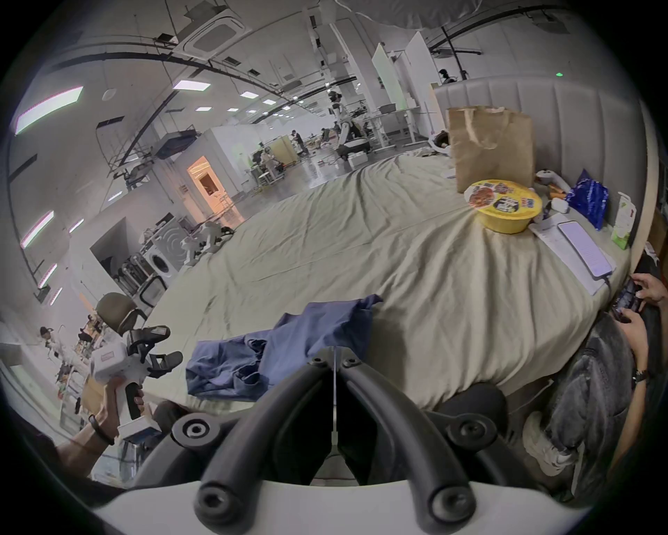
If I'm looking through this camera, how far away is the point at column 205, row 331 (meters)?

About 0.468 m.

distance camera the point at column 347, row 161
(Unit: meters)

Around 3.834 m.

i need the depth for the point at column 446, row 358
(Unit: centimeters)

21.6 cm from the camera.

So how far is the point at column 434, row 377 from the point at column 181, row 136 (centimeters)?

roughly 813.2 cm

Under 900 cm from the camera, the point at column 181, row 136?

yes

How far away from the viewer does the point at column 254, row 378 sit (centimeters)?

The point at column 254, row 378 sits about 26.8 cm away.

